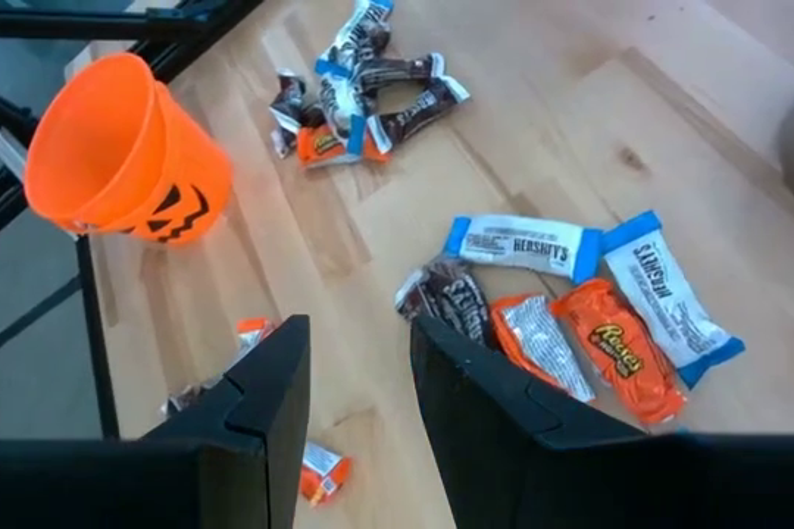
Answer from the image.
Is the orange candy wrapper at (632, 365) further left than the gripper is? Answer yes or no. no
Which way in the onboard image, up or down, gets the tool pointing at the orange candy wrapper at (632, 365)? down
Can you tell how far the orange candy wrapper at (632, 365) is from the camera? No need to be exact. 25 cm
